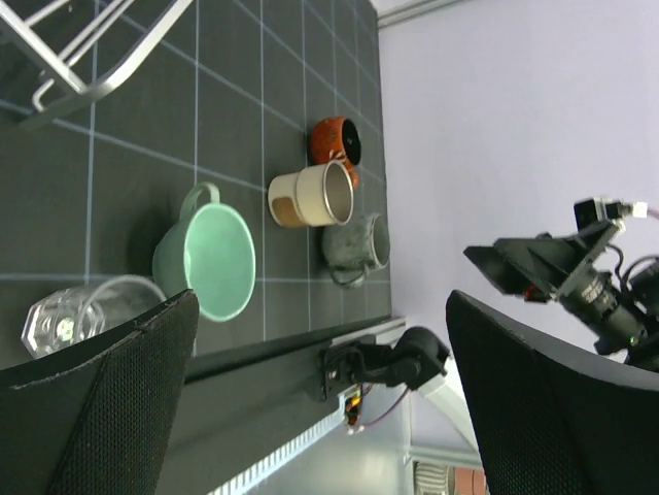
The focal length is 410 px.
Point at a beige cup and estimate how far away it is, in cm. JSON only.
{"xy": [314, 196], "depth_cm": 46.0}
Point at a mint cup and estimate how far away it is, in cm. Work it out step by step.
Position in the image: (204, 255)
Endpoints: (170, 229), (254, 277)
Apparent size = sqrt((254 - 170)**2 + (277 - 229)**2) = 97 px
Actual size ~ 8.5 cm
Distance from the camera = focal length * actual size / apparent size = 410 * 8.5 / 97 = 35.9 cm
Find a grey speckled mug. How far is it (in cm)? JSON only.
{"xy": [355, 246], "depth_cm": 55.9}
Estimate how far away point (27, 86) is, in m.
0.263
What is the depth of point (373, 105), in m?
0.863
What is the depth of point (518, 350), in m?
0.095
